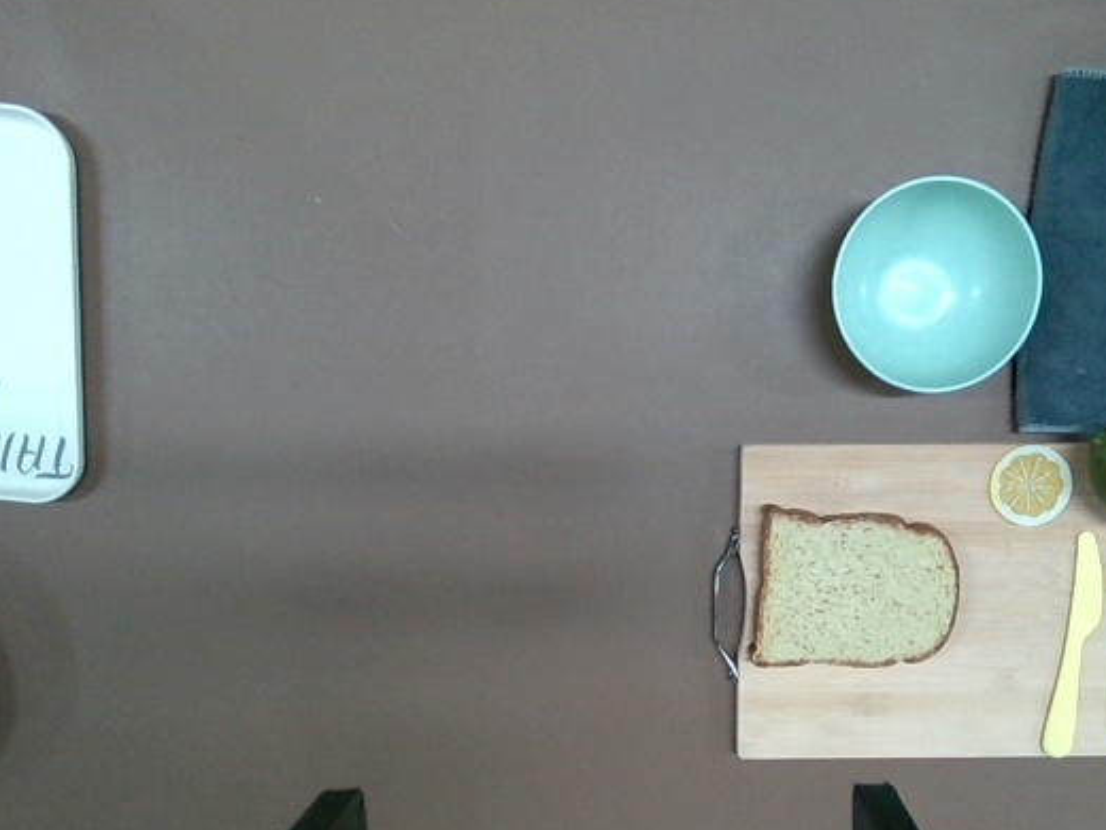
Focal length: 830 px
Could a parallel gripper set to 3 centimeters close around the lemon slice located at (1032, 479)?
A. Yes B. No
B
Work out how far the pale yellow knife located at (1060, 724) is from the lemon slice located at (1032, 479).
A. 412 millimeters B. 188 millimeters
B
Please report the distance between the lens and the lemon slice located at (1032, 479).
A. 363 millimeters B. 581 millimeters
B
